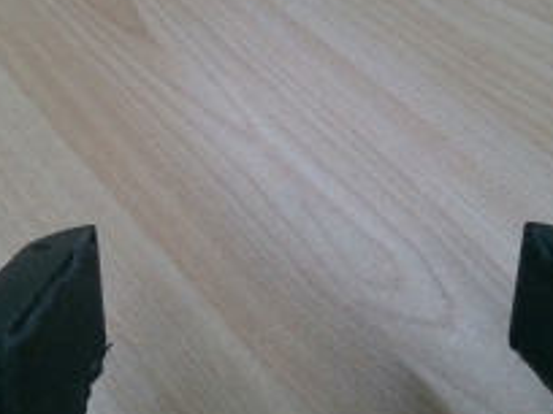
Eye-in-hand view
measured depth of the spot at (52, 280) (centimeters) = 7.6
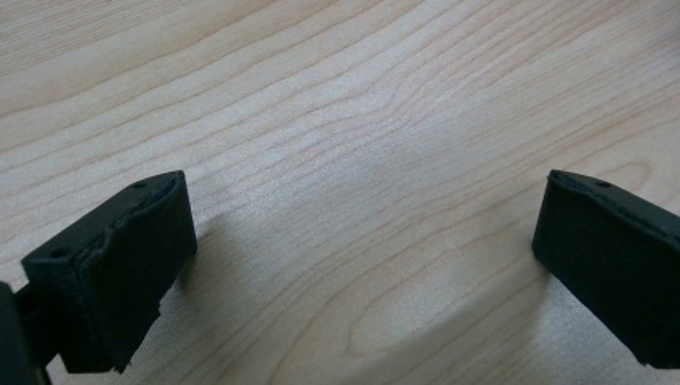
measured depth of the spot at (34, 177) (centimeters) = 10.1
